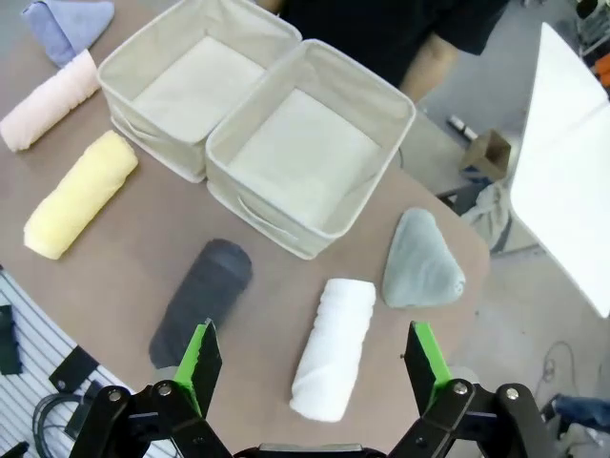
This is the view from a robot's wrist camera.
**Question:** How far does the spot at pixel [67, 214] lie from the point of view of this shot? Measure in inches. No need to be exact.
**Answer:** Estimated at 17 inches.

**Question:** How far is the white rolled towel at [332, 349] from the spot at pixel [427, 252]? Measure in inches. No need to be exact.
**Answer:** Roughly 8 inches in a straight line.

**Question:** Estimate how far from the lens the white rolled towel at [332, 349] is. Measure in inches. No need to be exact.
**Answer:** Depth: 19 inches.

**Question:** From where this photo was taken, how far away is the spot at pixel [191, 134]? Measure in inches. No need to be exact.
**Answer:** Somewhere near 22 inches.

